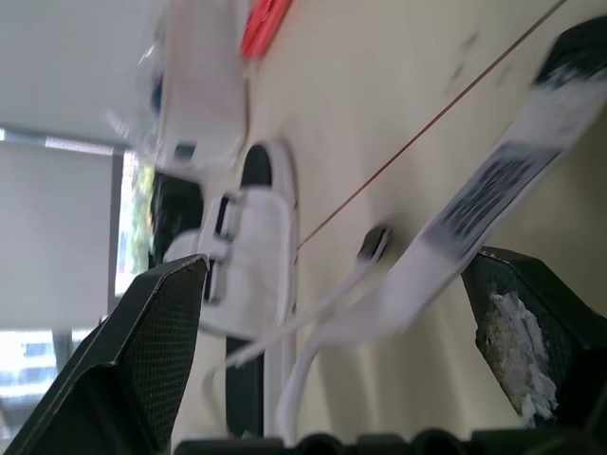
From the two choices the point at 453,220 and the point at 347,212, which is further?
the point at 347,212

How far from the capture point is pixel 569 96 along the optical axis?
88 mm

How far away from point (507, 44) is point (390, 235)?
8.6cm

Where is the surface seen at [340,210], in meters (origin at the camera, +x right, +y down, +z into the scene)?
(0.020, -0.011, 0.218)

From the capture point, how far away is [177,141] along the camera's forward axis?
13.88 inches

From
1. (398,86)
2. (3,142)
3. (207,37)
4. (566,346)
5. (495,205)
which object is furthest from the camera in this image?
(3,142)

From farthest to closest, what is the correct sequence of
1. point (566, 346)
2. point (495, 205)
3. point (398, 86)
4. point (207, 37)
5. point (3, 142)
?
point (3, 142) > point (207, 37) > point (398, 86) > point (495, 205) > point (566, 346)

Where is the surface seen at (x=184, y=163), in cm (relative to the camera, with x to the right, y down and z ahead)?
(-12.5, -6.8, 38.2)

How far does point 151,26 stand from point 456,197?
393mm

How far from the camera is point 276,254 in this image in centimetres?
24.7

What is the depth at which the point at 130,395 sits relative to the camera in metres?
0.061

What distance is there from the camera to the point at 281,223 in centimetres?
25.0

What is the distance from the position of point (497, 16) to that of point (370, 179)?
0.087 meters

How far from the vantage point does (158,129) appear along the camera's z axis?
1.139ft

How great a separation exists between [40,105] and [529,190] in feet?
3.312

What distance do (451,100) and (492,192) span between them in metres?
0.072

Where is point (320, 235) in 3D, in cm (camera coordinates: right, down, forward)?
(0.9, 0.4, 23.8)

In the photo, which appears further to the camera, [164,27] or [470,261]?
[164,27]

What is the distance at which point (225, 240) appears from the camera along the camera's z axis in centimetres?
25.9

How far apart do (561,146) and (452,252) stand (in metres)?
0.034

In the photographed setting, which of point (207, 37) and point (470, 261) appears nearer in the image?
point (470, 261)

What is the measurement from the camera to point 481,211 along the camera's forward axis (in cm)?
8.8

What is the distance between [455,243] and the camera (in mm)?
92
